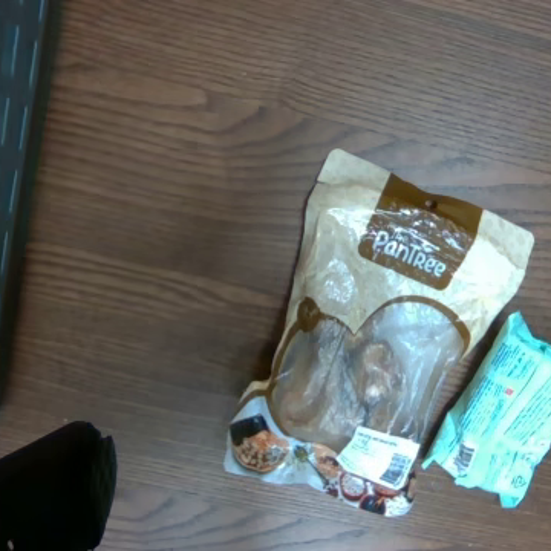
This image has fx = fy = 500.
1. I need the distance between the fingertips and the PanTree snack bag located at (414, 259). Tell me briefly.
Close to 245 millimeters.
2. Say how far the tool tip is from the teal packet. Tell me briefly.
approx 273 millimeters
